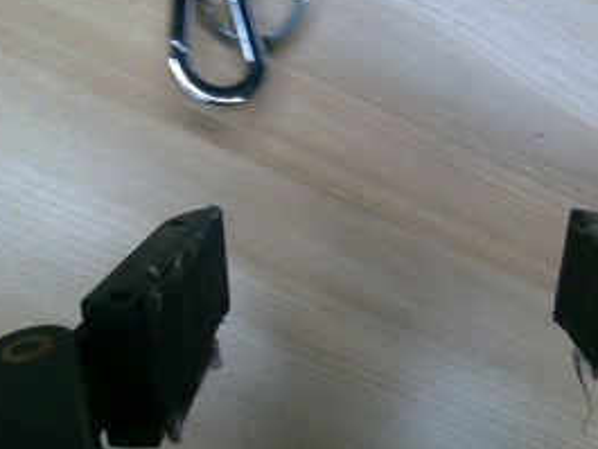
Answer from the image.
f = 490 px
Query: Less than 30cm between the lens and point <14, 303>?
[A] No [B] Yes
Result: B
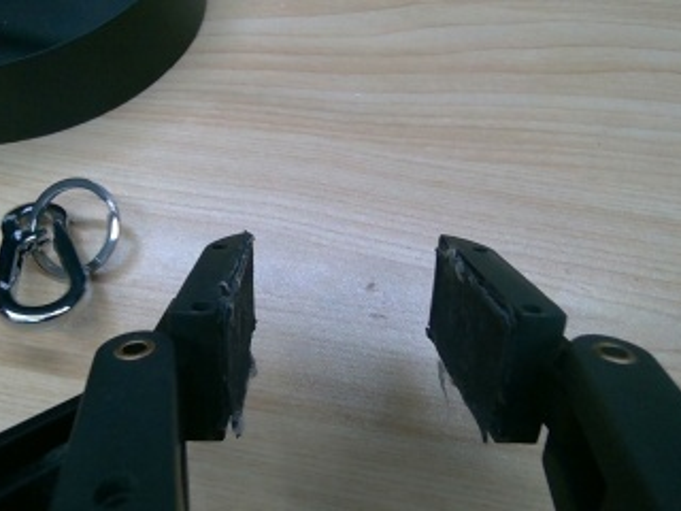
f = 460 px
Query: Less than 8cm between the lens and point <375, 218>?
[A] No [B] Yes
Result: A
